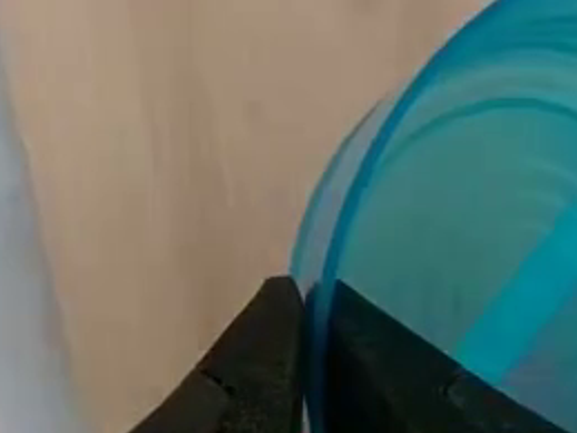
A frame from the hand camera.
(1) Tell me the distance from the camera to the spot at (252, 172).
Solution: About 262 mm.
(2) What's the as-the-crow-flies distance from the spot at (130, 126) to the spot at (252, 172)?
Solution: About 48 mm.
(3) How far is the spot at (54, 360) from the spot at (272, 30)?
Solution: About 151 mm.
(4) Would you say the spot at (54, 360) lies more than 610 mm from where the camera is? (yes/no)
Solution: No.
(5) How far are the spot at (313, 45) and the spot at (197, 320) from each other?
Solution: About 110 mm.
(6) What depth would a depth sensor at the camera report for the spot at (197, 320)?
Solution: About 254 mm.
